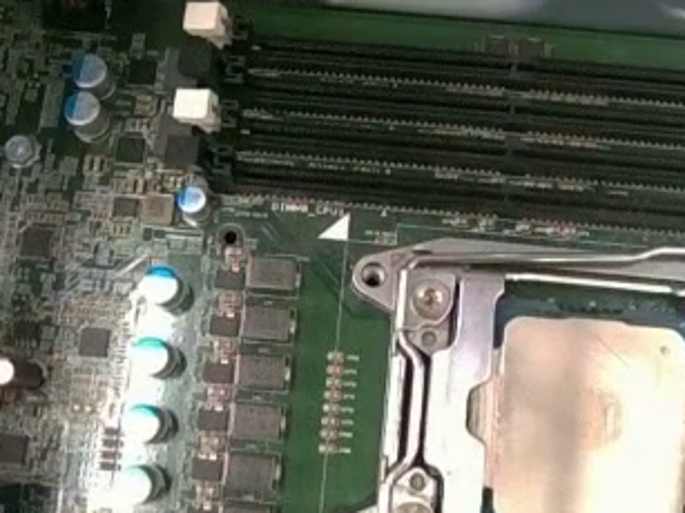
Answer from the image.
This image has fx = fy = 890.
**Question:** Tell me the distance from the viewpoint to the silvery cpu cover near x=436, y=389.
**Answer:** ~183mm

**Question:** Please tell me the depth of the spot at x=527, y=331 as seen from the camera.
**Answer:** ~184mm

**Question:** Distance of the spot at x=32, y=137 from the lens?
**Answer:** ~201mm

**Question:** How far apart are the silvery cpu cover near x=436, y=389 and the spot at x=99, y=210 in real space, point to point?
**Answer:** ~84mm

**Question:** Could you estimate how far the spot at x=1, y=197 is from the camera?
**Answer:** ~199mm

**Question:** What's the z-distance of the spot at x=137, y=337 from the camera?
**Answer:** ~191mm

